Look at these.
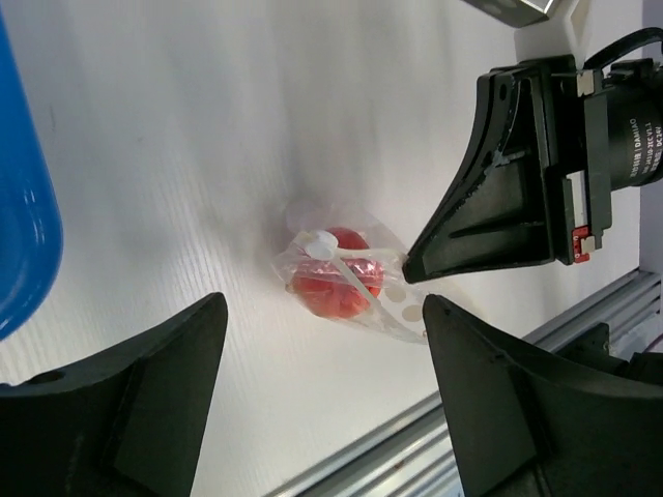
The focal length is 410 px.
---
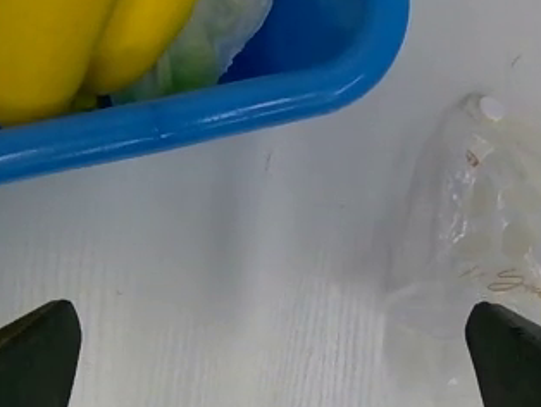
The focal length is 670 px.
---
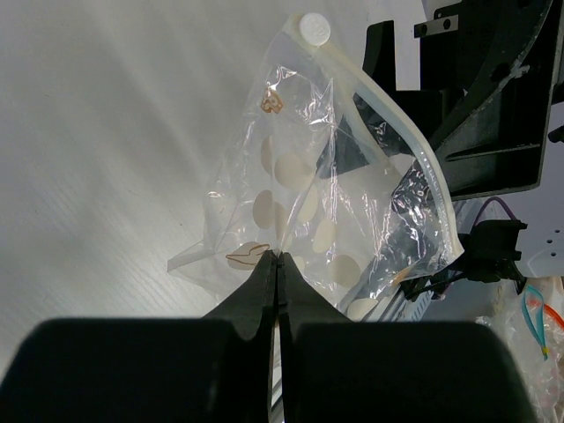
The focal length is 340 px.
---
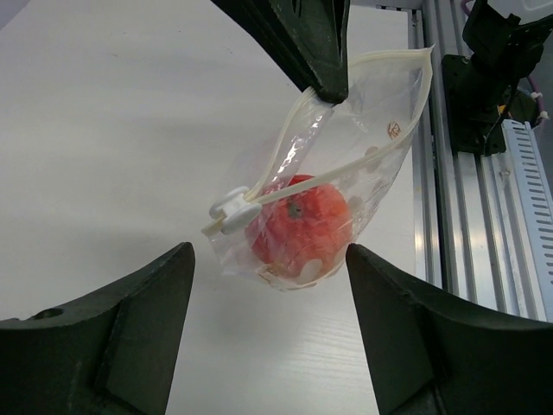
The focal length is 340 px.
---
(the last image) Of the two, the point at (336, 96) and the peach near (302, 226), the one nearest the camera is the point at (336, 96).
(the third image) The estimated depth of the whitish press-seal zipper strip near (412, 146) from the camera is 175mm.
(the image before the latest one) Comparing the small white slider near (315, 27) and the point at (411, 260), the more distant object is the point at (411, 260).
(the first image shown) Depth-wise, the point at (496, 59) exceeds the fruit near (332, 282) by 173mm.
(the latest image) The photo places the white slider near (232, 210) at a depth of 133mm.
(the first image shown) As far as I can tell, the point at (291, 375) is 338mm from the camera.
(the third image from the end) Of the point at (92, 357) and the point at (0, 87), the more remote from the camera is the point at (92, 357).
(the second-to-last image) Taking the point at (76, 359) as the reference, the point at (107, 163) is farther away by 240mm.
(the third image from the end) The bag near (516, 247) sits 379mm from the camera.
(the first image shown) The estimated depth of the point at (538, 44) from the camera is 197mm.
